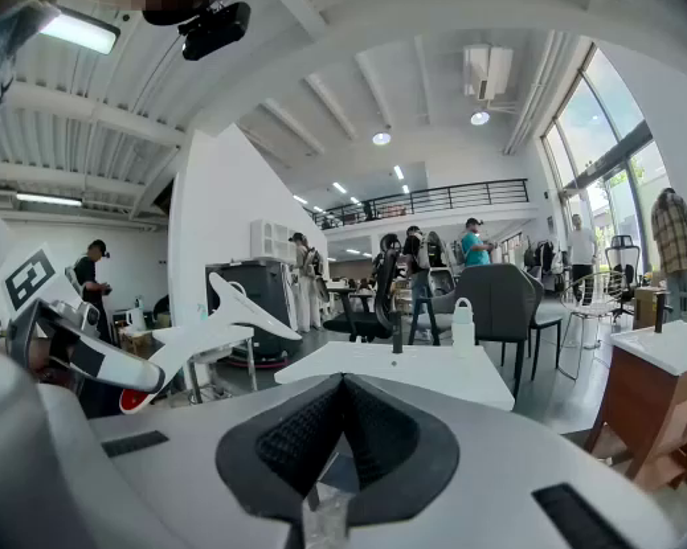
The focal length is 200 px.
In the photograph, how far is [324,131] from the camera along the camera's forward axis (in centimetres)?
605.9

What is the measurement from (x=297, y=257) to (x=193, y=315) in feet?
6.076

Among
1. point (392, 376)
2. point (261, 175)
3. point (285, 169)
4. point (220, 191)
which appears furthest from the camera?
point (285, 169)

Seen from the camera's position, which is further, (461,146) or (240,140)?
(461,146)

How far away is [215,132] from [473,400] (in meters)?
2.619

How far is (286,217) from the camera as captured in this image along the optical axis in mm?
4088

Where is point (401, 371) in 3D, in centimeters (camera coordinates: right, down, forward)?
(19.7, 32.7, 62.3)

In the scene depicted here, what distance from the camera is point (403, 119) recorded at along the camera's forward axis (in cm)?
528.5

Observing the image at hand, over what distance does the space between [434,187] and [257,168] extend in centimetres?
506.7

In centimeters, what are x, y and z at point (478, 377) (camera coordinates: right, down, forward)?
(39.4, 30.0, 47.8)

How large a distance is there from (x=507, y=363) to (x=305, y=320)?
8.579 feet

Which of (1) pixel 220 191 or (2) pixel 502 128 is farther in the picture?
(2) pixel 502 128

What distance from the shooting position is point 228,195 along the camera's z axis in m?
2.651

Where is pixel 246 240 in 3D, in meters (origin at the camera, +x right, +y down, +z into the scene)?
(-1.537, -0.552, 2.996)

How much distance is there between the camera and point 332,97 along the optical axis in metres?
4.721

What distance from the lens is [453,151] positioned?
524.0cm

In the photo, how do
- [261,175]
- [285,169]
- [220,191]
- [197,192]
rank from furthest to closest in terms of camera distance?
1. [285,169]
2. [261,175]
3. [220,191]
4. [197,192]

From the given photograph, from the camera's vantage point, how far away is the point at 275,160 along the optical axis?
698.7 centimetres

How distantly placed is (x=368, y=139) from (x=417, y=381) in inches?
303.47

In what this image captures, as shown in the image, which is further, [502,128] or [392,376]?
[502,128]

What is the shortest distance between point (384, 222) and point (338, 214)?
2114 millimetres

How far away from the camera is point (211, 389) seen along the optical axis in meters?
1.321

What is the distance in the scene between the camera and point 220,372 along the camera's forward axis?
5.316 ft
